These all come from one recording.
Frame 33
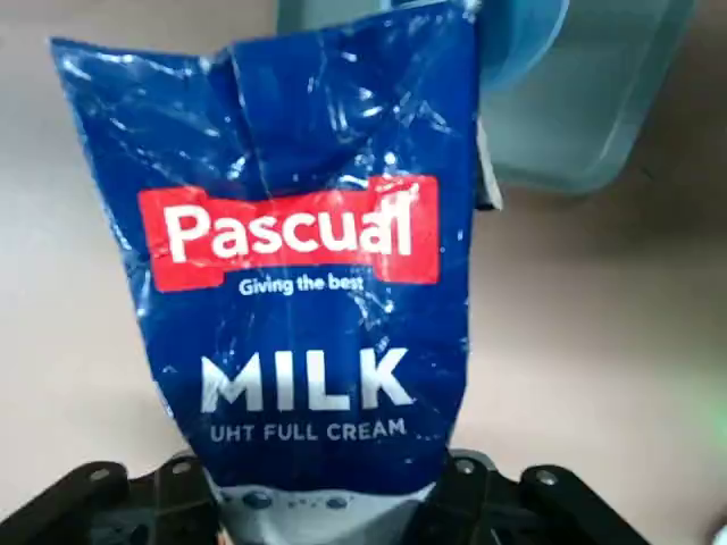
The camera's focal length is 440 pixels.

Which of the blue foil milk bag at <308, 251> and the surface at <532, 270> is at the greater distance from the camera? surface at <532, 270>
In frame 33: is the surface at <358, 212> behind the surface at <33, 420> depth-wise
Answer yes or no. No
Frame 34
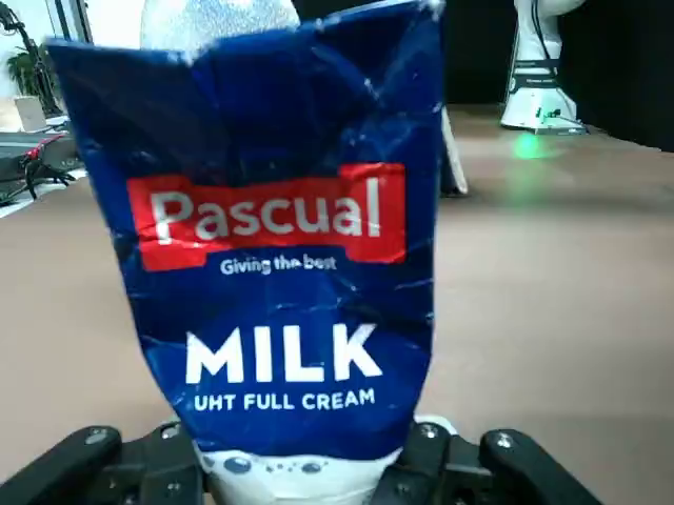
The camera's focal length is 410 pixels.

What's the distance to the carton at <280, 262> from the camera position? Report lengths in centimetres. 7.4
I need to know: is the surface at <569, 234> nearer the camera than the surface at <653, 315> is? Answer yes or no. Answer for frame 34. No
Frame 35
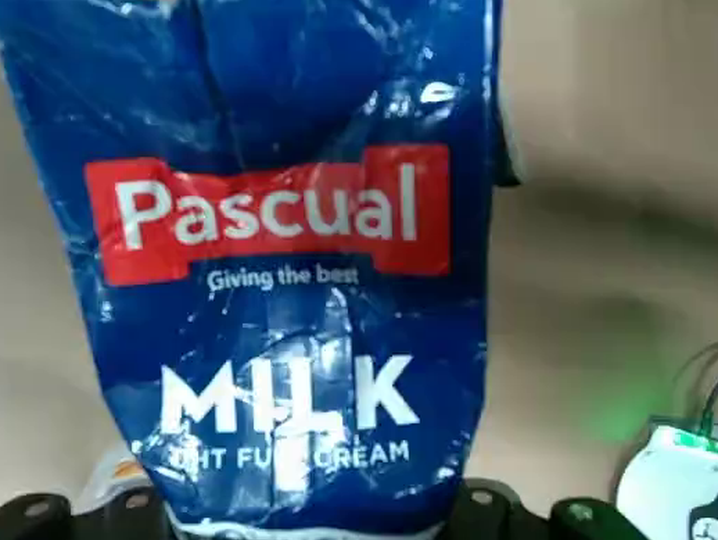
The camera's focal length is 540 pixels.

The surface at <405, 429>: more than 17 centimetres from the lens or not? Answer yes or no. No
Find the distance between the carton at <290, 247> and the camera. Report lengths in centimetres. 8.2
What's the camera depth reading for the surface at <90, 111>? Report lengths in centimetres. 7.5
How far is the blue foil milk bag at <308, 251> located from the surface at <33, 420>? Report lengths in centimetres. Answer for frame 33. 49.0
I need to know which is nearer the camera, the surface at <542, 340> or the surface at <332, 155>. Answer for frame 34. surface at <332, 155>
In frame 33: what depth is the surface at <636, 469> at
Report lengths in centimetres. 46.7
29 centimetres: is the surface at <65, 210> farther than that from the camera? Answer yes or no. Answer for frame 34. Yes
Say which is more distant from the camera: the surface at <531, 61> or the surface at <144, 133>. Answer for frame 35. surface at <531, 61>
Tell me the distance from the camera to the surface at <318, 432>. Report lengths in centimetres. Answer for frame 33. 8.2
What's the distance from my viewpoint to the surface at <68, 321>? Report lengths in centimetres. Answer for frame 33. 37.8
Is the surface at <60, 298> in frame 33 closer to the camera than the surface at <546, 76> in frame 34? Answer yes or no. Yes
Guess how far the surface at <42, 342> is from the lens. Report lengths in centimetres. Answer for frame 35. 46.7
